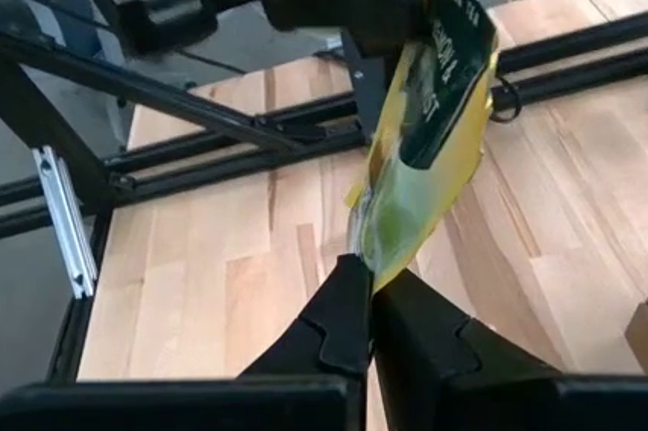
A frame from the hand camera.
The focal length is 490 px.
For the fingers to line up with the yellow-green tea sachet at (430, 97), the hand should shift 0.4 in right.
